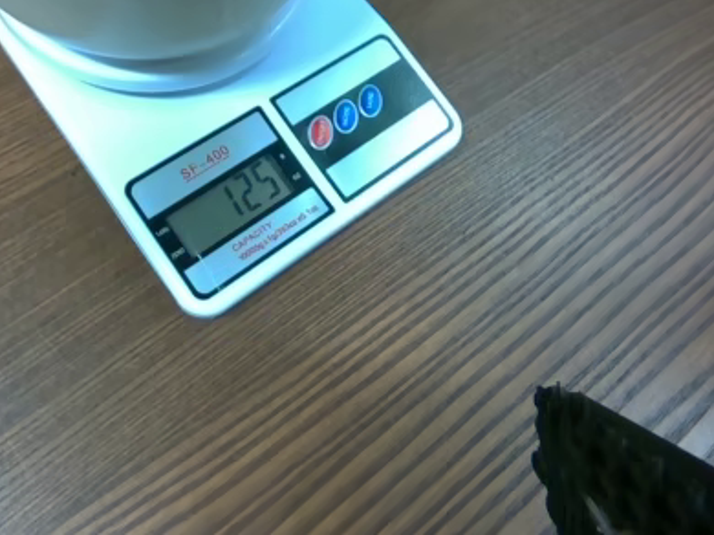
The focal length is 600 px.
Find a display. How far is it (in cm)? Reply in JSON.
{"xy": [240, 198], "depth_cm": 24.1}
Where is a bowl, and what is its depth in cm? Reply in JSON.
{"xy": [200, 15], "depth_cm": 18.9}
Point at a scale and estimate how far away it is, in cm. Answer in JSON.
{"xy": [240, 162], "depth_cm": 24.6}
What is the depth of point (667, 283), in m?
0.275
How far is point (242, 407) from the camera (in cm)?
23.2
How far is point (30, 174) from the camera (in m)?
0.255
